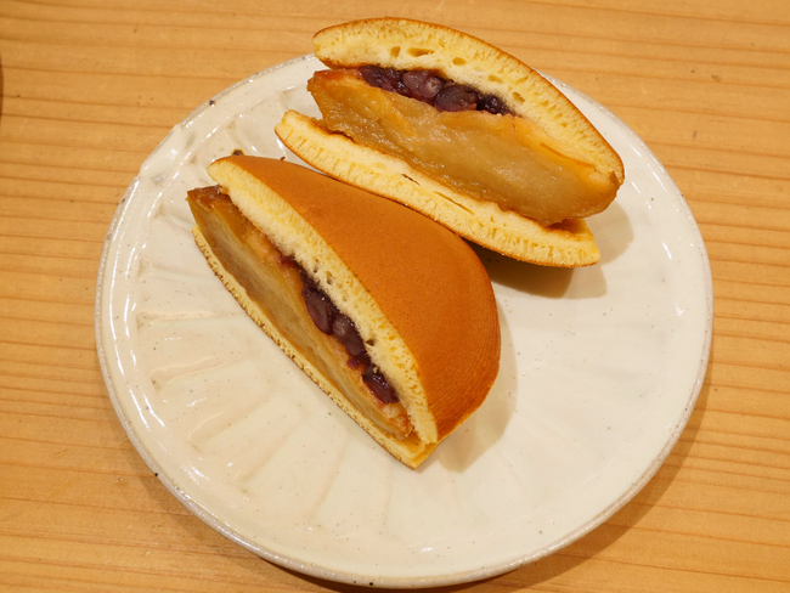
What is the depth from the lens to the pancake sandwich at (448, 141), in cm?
26.6
